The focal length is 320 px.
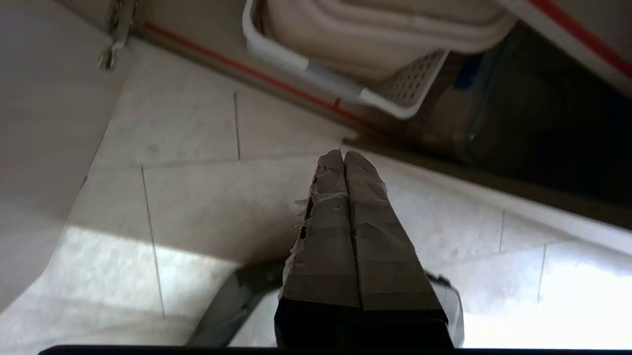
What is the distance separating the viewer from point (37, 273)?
566 mm

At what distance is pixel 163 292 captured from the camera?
67.5 centimetres

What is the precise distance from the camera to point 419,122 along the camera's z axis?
57.9cm

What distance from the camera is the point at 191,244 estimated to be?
671 millimetres

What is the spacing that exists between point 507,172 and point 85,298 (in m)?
0.818

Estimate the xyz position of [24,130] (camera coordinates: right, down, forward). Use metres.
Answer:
(-0.280, -0.050, 0.305)

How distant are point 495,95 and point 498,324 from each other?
0.862 m

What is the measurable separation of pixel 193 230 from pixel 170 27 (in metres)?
0.381

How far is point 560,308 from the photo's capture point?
1.098 meters

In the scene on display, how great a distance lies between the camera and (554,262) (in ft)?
3.374

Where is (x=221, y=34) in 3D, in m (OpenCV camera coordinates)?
(-0.158, -0.247, 0.534)

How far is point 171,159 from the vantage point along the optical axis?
2.047 ft

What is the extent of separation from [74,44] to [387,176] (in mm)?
635

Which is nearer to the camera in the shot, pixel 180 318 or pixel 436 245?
pixel 180 318

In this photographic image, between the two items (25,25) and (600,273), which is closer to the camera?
(25,25)

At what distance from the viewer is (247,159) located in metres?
0.669

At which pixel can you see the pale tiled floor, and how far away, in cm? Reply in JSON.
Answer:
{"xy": [198, 197], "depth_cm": 65.5}

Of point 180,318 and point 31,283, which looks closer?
point 31,283
